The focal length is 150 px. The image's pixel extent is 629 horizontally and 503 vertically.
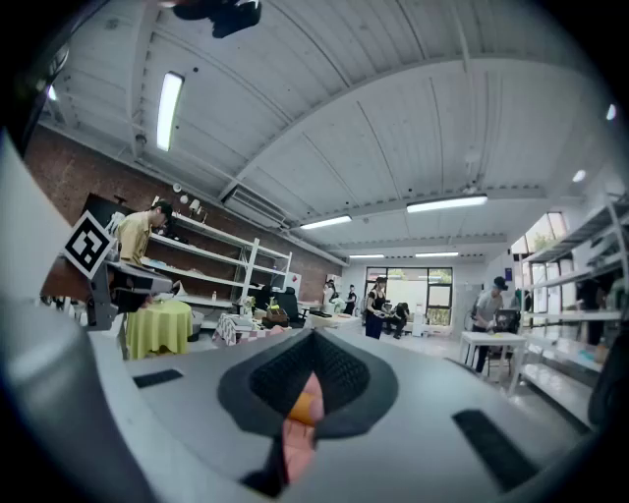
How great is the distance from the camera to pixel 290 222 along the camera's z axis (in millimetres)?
3885

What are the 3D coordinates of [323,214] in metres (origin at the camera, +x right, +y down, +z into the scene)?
(0.172, -0.869, 3.297)

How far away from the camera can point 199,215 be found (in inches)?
84.21

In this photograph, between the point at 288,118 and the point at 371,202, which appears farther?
the point at 371,202

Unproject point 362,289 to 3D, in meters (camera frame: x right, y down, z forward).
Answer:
(1.695, 1.350, 5.253)

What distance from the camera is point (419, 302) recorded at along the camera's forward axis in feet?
14.543

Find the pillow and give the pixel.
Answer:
[305,410]

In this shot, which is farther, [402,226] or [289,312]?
[402,226]

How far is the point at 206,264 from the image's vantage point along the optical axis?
8.474 ft

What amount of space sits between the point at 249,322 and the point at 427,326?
17.835 ft

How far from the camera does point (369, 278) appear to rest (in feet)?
18.473

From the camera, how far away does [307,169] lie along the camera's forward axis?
81.27 inches

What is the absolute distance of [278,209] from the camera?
3152mm

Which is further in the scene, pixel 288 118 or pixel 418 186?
pixel 418 186

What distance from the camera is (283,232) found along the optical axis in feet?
12.544

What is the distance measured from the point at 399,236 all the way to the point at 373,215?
1618 millimetres

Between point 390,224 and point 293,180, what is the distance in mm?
2349

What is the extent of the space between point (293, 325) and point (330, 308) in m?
0.729
